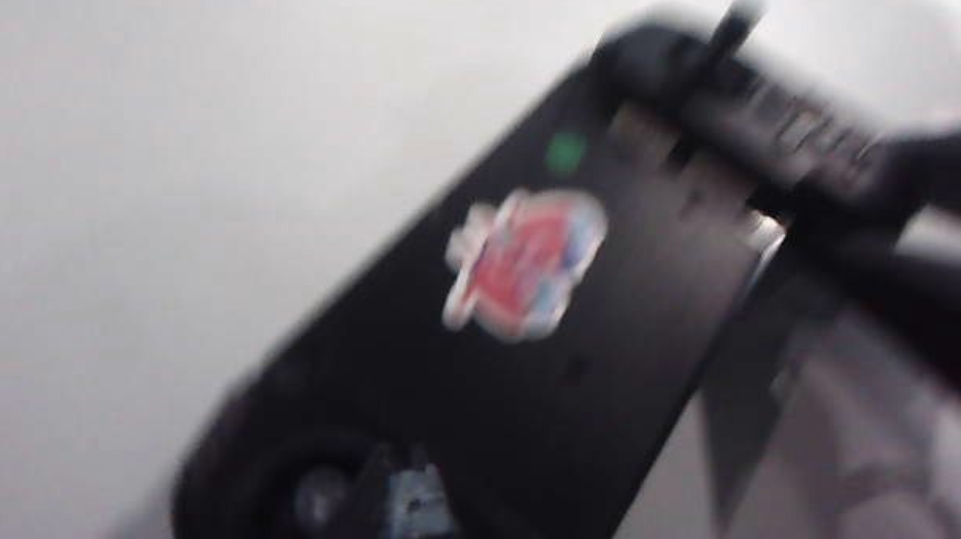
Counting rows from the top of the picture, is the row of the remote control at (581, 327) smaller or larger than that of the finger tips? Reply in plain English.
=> The row number is smaller for the remote control at (581, 327).
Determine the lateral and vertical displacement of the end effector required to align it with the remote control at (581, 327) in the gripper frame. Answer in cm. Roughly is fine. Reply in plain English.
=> The alignment correction needed for the remote control at (581, 327) in gripper coordinates is 4 cm right and 4 cm down.
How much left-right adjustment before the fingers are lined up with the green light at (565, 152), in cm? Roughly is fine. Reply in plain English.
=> Laterally, the green light at (565, 152) lies away from the gripper tips by 4 cm right.
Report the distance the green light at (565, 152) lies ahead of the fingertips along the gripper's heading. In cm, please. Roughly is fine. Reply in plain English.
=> For the fingertips to be even with the green light at (565, 152), the arm must advance 12 cm.
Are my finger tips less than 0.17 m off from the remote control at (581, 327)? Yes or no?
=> yes
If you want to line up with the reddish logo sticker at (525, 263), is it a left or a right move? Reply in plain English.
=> Horizontally, the reddish logo sticker at (525, 263) is offset from the gripper to the right.
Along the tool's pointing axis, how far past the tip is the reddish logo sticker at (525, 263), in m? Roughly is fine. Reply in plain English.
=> The fingertips would come level with the reddish logo sticker at (525, 263) after a forward move of 0.09 m.
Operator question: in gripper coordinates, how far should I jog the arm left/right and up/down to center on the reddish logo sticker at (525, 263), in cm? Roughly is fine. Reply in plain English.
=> The in-plane displacement from the gripper axis to the reddish logo sticker at (525, 263) amounts to 2 cm right and 3 cm down.
